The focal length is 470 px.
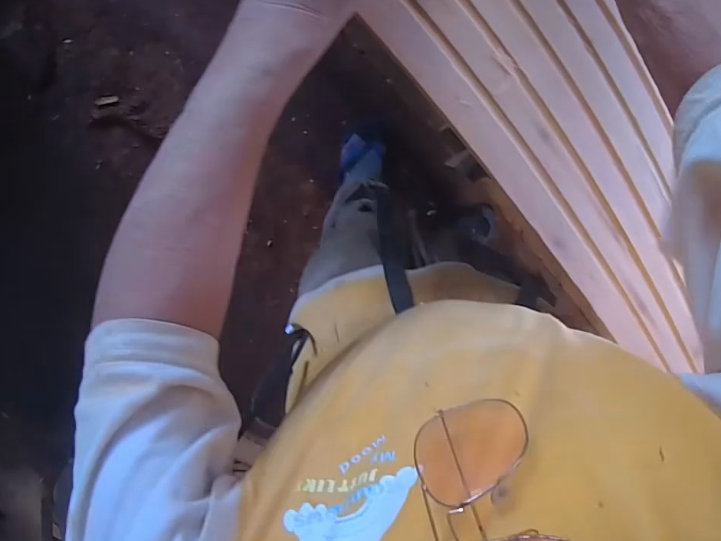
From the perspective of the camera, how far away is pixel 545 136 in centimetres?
36.4

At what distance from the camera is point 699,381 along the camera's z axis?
0.606ft

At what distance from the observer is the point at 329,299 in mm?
517

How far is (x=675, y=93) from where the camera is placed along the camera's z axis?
205mm

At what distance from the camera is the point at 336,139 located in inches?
46.46

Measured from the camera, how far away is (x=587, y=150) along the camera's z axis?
37.1 cm

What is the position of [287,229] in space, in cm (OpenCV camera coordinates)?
(-19.7, -10.9, 125.3)

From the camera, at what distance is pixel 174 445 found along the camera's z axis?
22.8 cm

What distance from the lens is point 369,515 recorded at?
0.185 meters

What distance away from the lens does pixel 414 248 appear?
0.676 meters
